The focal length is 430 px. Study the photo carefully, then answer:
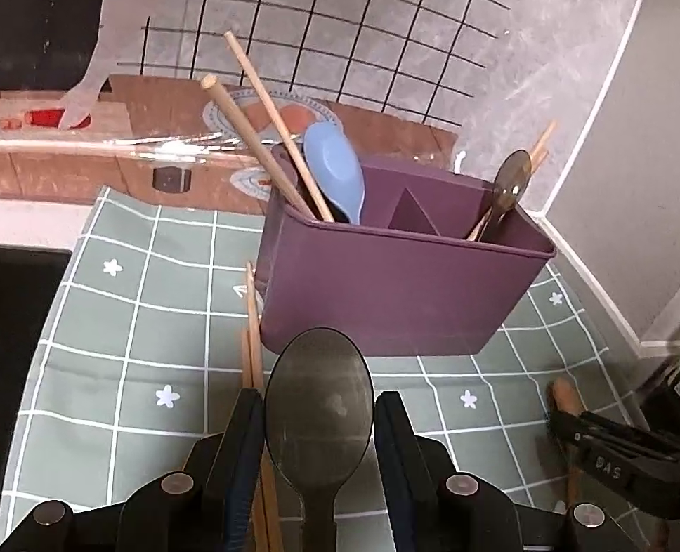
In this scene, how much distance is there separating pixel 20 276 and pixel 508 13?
17.42 inches

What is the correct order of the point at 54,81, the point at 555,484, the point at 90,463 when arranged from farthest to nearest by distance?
the point at 54,81 > the point at 555,484 > the point at 90,463

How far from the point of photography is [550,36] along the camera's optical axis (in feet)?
1.06

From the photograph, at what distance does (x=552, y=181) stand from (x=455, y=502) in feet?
1.47

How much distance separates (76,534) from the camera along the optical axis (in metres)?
0.06

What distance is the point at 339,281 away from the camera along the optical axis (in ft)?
0.79

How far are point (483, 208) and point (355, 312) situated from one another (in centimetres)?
14.2

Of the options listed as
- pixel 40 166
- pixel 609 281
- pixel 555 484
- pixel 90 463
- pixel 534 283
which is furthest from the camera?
pixel 534 283

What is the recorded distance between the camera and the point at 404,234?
0.739ft

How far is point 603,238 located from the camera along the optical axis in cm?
37.6

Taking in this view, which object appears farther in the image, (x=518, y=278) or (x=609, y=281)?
(x=609, y=281)

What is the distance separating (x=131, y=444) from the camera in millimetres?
194

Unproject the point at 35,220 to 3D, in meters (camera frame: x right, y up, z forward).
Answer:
(-0.256, 0.050, 0.298)

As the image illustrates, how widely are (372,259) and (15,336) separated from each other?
223 millimetres

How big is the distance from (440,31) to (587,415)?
32.5 cm

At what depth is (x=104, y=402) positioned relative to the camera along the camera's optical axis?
0.20m

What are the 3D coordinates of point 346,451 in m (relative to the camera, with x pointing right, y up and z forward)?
(0.002, -0.047, 0.108)

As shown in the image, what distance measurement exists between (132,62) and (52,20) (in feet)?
0.27

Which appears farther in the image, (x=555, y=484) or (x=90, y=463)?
(x=555, y=484)

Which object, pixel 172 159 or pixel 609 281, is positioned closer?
pixel 172 159

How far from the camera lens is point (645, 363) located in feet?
1.04

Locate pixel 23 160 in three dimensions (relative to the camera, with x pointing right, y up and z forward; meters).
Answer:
(-0.272, 0.103, 0.292)

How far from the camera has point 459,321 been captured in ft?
0.95
